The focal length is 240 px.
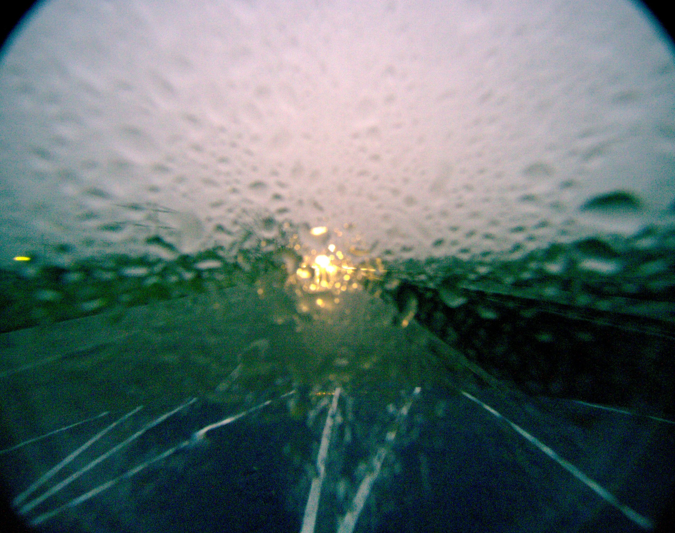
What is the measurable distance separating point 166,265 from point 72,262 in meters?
16.4

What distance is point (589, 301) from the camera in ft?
10.4

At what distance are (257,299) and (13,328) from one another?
27.0ft

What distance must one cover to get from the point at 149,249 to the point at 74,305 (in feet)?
159

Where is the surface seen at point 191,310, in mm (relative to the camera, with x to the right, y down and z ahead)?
(-6443, 1803, 10371)

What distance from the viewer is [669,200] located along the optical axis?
5.42 ft

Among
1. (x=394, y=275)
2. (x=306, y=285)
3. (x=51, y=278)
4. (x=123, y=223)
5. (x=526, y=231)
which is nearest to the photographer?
(x=526, y=231)

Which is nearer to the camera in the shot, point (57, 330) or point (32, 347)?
point (32, 347)

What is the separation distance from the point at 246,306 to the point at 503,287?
953 centimetres

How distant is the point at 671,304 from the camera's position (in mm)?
2400

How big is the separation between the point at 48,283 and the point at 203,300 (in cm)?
4683

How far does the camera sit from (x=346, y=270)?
66.7 m

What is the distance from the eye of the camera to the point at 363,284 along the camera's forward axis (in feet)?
66.2

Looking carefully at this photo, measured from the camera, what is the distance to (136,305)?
40.6 ft

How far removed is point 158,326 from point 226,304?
428 centimetres

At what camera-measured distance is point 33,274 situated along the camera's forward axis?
42.1 metres

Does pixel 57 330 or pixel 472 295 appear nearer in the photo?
pixel 472 295

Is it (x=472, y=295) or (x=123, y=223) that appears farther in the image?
(x=123, y=223)

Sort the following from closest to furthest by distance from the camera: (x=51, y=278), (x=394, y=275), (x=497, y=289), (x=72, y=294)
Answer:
1. (x=497, y=289)
2. (x=394, y=275)
3. (x=72, y=294)
4. (x=51, y=278)

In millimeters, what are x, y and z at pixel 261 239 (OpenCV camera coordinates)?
(-18117, -6939, 55432)

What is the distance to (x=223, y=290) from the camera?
19294 millimetres

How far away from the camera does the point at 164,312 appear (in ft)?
32.4

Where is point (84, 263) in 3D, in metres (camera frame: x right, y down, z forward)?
(-51.37, -1.16, 47.91)
